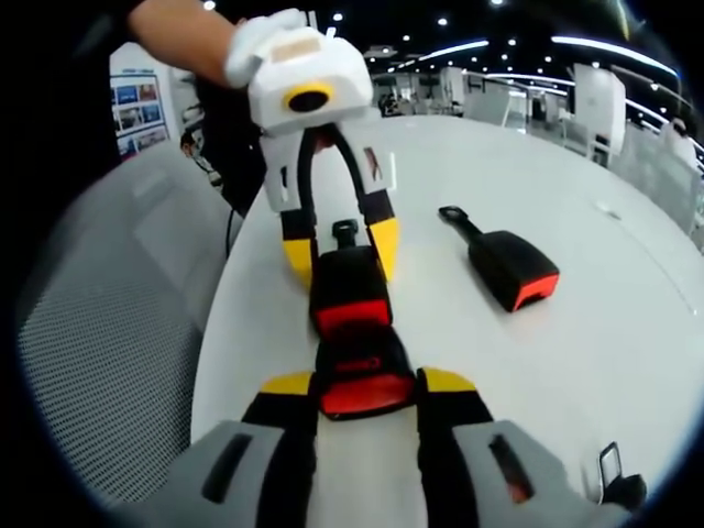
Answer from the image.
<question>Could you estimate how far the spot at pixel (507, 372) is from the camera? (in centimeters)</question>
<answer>11.0 centimeters.</answer>
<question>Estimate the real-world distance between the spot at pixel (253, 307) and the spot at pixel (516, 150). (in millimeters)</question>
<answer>Close to 723 millimeters.</answer>
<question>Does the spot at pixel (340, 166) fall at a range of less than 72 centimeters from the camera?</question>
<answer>Yes</answer>
